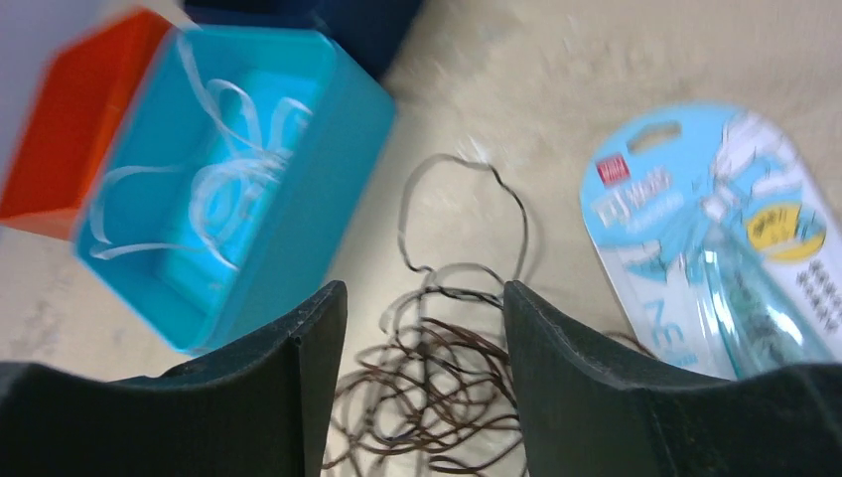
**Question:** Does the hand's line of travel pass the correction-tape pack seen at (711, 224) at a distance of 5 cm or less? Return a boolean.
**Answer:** false

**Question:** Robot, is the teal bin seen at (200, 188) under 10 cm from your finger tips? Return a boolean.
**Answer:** false

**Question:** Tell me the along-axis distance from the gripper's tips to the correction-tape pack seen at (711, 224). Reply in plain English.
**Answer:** The forward distance from the fingertips along the approach axis to the correction-tape pack seen at (711, 224) is 31 mm.

